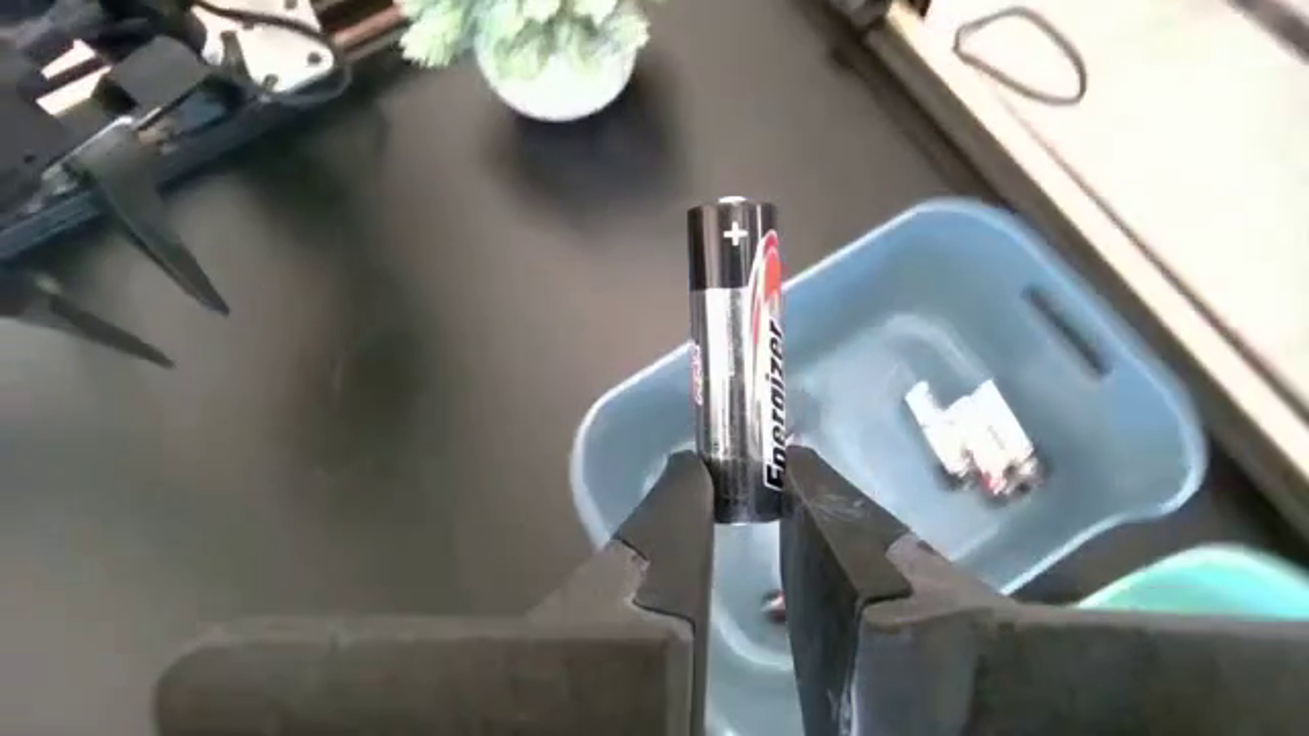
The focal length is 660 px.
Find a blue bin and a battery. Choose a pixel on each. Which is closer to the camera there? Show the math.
Blue bin: at (1105, 418), depth ≈ 27.9 cm
Battery: at (739, 350), depth ≈ 9.9 cm
Comparison: 9.9 < 27.9
Answer: battery
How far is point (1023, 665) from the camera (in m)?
0.04
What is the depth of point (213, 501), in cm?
34.2
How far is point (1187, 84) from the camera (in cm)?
36.9
